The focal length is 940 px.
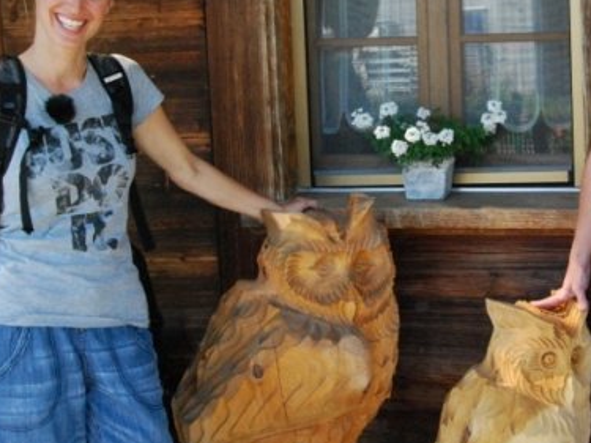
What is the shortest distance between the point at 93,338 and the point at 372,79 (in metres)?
1.30

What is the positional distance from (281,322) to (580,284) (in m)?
0.72

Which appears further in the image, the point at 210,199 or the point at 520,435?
the point at 210,199

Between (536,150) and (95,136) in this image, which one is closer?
(95,136)

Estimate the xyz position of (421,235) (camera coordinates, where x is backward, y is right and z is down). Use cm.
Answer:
(-280, 38, 4)

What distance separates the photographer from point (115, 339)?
224cm

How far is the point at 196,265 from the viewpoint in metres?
3.08

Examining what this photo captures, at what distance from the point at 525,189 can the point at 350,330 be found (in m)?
0.87

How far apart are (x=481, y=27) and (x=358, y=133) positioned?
1.72 feet

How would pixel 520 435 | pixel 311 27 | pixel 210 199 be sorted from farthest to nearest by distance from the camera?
pixel 311 27
pixel 210 199
pixel 520 435

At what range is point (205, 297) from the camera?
3.09m

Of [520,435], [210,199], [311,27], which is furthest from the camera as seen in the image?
[311,27]

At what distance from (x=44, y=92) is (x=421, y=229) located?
1150mm

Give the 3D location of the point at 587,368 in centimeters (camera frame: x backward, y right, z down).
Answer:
(-218, 69, 35)

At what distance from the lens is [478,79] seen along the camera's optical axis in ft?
9.64

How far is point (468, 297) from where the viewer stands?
2805 mm

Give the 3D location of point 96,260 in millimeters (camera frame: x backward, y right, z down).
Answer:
(-2193, -440, 86)

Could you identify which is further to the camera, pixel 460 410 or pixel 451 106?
pixel 451 106

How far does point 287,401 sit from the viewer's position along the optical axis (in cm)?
231

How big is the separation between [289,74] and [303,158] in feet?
0.90

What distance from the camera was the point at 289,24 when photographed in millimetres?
2942

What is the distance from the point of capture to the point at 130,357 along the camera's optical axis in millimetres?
2261

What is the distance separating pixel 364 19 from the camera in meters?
3.02
